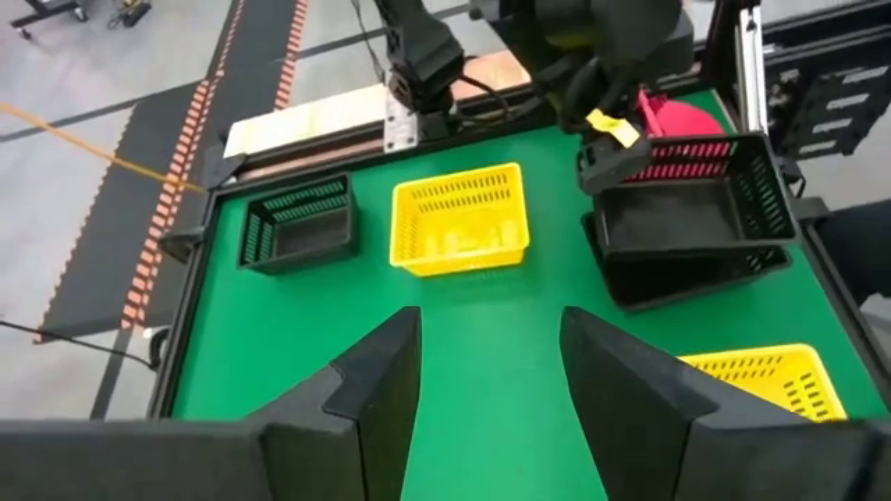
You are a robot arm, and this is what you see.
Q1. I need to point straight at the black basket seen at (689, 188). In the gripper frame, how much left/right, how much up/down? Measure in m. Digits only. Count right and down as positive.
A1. 0.236, 0.038

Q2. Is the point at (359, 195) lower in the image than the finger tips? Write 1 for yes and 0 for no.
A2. 0

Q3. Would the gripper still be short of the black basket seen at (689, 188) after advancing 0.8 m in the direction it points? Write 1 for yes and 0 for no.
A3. 0

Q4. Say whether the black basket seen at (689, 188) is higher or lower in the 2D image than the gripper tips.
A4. higher

